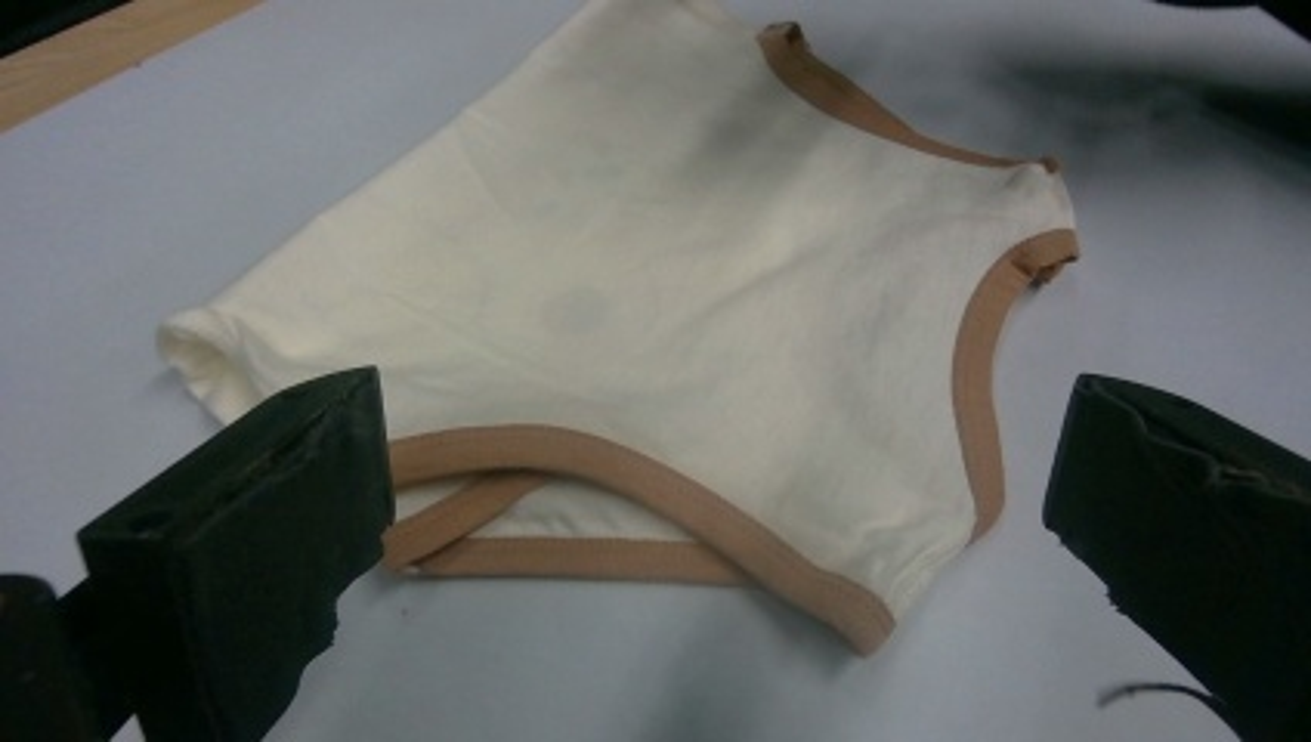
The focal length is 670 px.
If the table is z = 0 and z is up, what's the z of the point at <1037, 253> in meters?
0.015

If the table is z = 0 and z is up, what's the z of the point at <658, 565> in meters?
0.000

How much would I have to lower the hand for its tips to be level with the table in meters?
0.076

